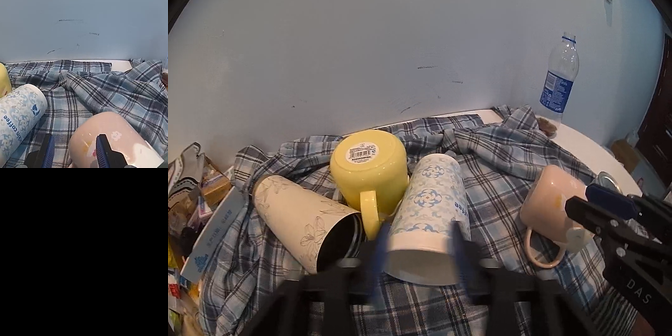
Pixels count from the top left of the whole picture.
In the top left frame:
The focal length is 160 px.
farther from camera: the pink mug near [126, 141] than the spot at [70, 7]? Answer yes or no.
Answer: no
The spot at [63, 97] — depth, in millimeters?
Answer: 305 mm
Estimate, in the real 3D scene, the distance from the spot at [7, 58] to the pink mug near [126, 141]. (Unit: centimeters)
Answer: 40.0 cm
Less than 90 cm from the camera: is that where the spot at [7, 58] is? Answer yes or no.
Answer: yes
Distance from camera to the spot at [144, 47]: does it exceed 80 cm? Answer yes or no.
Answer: no
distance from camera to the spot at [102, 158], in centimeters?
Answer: 9.5 cm
